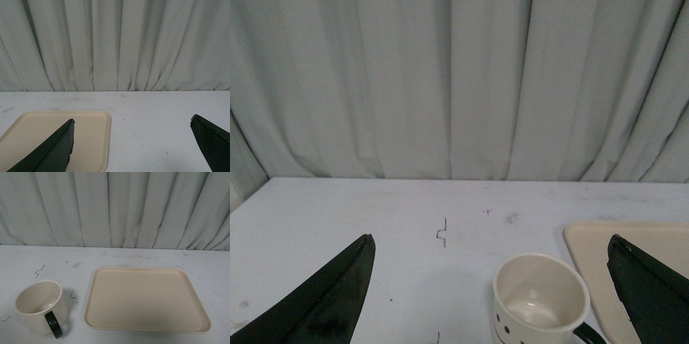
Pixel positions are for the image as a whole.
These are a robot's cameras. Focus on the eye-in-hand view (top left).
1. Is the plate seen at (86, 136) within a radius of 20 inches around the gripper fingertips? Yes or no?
Yes.
